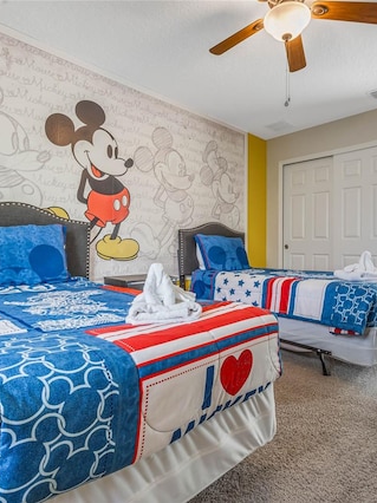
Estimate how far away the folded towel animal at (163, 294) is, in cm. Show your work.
Endpoints: (128, 310), (201, 310)
True span ≈ 29.9 cm
Span in pixels = 201 - 128 = 73 px
Focal length ≈ 320 px
Distance = focal length · true span / span in pixels = 320 · 29.9 / 73 = 131.1 cm
